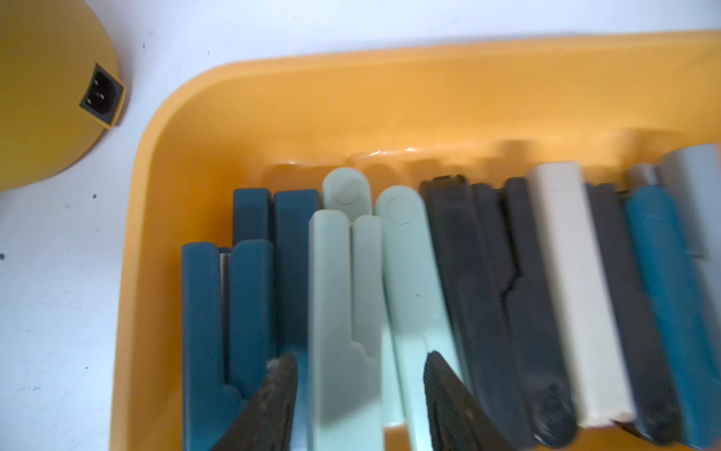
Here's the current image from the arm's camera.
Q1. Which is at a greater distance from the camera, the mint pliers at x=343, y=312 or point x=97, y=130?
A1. Point x=97, y=130 is further.

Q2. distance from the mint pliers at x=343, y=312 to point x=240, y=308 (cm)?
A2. Around 4.6 cm, point to point.

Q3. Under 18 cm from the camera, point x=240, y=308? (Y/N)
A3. Y.

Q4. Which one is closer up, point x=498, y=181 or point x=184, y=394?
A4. Point x=184, y=394 is in front.

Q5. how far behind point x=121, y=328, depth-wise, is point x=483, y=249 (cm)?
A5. Roughly 4.7 cm.

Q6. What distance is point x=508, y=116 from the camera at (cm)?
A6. Roughly 16.5 cm from the viewpoint.

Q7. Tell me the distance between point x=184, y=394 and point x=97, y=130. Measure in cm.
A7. Around 18.7 cm, point to point.

